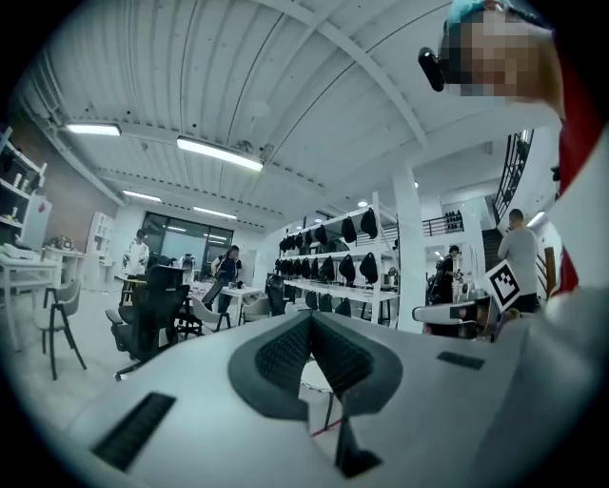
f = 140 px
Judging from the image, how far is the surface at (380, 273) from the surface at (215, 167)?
around 10.2 feet

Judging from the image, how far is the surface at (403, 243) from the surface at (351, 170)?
around 5.0 feet

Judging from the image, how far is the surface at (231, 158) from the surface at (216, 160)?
around 2.9 feet

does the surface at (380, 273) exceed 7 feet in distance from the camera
no

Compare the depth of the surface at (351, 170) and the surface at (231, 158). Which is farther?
the surface at (351, 170)

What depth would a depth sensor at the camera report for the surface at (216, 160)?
around 6.9 feet

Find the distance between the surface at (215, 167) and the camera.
around 7.5 feet

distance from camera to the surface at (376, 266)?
around 3.7 feet

